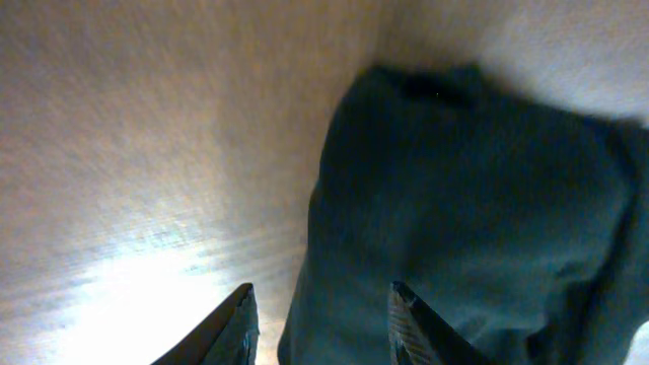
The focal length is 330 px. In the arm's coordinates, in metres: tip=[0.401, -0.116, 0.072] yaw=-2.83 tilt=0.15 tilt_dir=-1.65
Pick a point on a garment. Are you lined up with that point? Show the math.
Garment: pixel (479, 204)
Where the gripper would land: (315, 201)
Error right in the picture ≈ 0.086 m
Error up in the picture ≈ -0.001 m
Picture right, in the arm's axes = (cos(yaw), sin(yaw)) = (cos(-2.83), sin(-2.83)) = (-0.952, -0.307)
Picture up, in the arm's axes = (-sin(yaw), cos(yaw)) = (0.307, -0.952)
Move = error right × picture right + error up × picture up = 0.086 × (-0.952, -0.307) + (-0.001) × (0.307, -0.952) = (-0.082, -0.025) m
Goal = tip + move = (0.401, -0.116) + (-0.082, -0.025) = (0.319, -0.141) m
Distance to move = √((-0.082)² + (-0.025)²) = 0.086 m
Lined up (within 0.02 m)? 0.086 ≥ 0.02, so no
